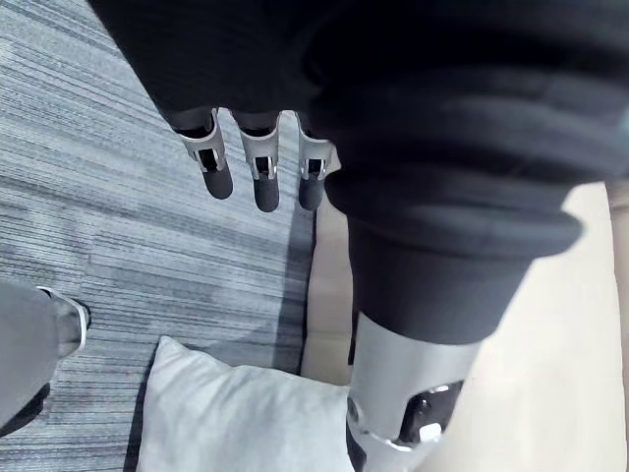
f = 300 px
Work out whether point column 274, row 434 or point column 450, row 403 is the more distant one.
Point column 274, row 434.
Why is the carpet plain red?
It isn't; it's grey with streaky lines.
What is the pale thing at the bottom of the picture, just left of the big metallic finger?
It is a white cushion or pillow.
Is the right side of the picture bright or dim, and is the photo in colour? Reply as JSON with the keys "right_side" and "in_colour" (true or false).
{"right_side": "bright", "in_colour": true}
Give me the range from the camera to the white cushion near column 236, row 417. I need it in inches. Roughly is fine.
14 inches.
